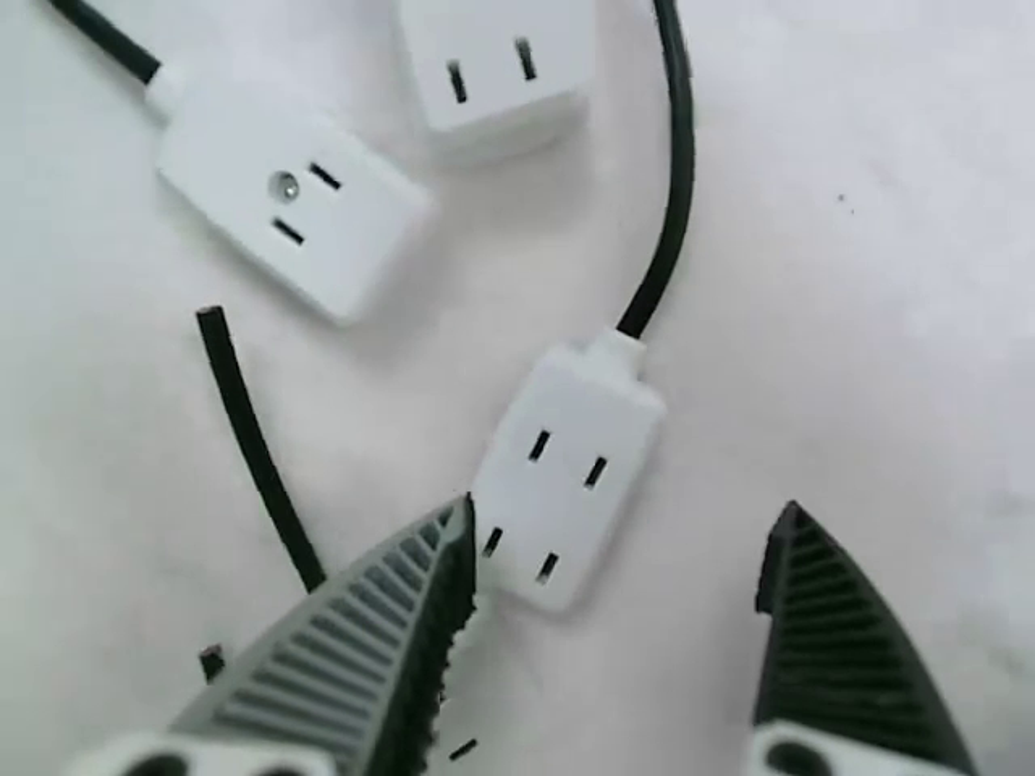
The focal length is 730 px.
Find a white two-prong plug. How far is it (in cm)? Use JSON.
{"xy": [573, 443], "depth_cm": 15.7}
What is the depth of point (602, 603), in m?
0.170
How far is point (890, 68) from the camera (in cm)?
13.9
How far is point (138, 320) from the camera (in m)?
0.167
